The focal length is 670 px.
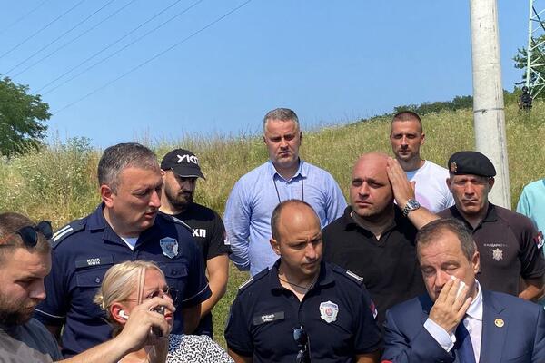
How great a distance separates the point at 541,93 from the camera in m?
36.5

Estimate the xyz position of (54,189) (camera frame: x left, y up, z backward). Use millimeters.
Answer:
(4303, -153, -13172)

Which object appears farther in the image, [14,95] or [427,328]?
[14,95]

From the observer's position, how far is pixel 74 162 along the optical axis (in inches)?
534

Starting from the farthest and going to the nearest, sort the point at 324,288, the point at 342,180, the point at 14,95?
1. the point at 14,95
2. the point at 342,180
3. the point at 324,288

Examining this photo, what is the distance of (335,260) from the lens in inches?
158

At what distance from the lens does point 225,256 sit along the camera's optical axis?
5.13 meters

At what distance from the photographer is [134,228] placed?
3.66m

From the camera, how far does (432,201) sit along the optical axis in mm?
5152

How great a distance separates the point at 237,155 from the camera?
15188mm

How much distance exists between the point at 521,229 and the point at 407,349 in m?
1.59

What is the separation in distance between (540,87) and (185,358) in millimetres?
35044

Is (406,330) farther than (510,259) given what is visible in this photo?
No

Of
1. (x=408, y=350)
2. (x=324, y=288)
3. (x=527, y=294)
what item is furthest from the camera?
(x=527, y=294)

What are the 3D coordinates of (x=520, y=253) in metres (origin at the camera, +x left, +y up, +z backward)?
(-1.55, -0.45, -4.17)

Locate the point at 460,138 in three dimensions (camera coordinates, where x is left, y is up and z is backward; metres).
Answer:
(-3.94, 0.91, -14.00)

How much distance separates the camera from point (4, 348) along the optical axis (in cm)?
250

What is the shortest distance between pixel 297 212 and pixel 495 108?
2.33 m

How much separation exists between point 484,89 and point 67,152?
34.0ft

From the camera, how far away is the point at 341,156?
13.7 metres

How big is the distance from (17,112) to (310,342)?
2022 inches

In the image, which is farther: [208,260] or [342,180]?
[342,180]

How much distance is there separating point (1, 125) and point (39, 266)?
50379mm
